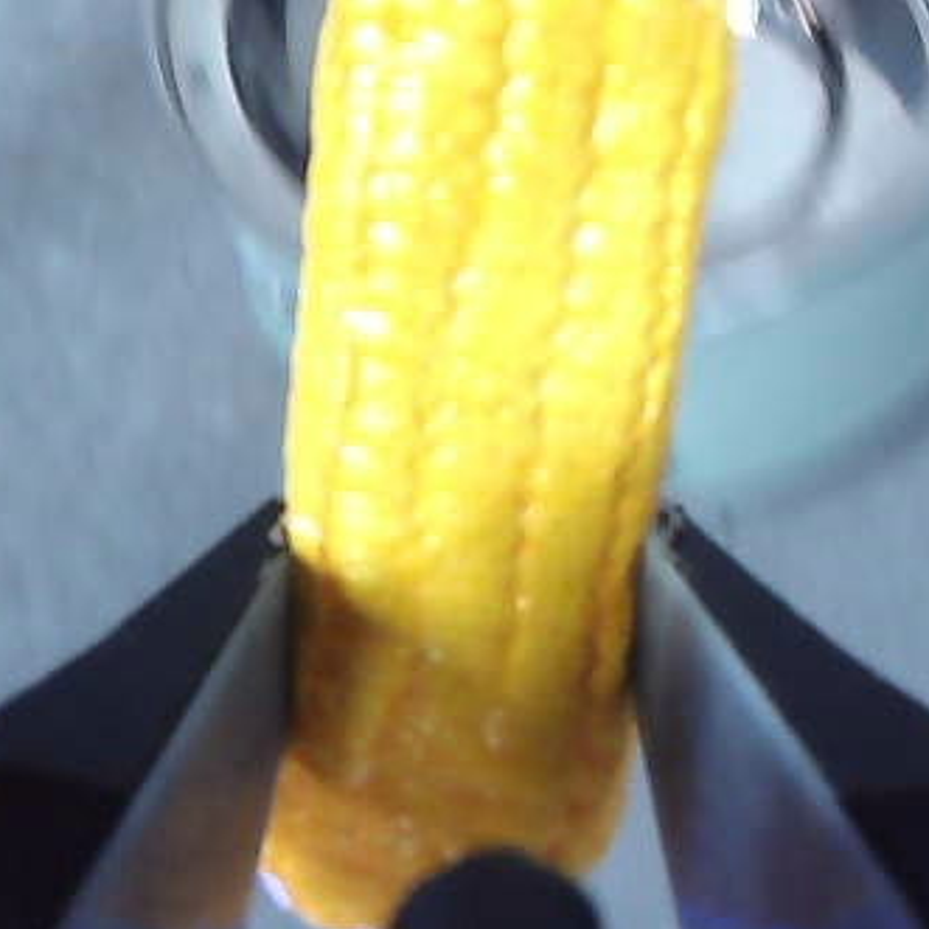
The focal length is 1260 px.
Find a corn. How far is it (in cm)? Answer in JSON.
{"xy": [515, 178], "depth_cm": 10.8}
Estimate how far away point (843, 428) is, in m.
0.342
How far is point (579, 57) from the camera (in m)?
0.107
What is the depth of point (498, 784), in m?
0.116
